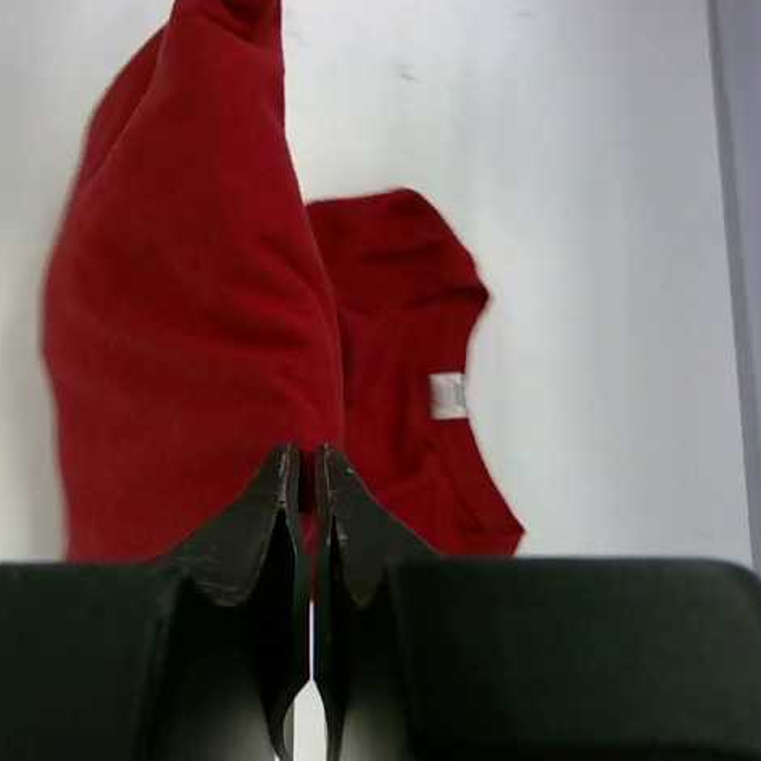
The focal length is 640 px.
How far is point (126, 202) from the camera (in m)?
0.193
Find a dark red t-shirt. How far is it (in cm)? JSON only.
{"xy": [182, 326], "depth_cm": 18.7}
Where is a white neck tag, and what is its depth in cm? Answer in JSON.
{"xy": [447, 395], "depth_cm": 37.9}
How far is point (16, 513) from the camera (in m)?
0.296
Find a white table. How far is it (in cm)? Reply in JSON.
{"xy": [569, 149], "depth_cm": 46.9}
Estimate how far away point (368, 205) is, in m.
0.393
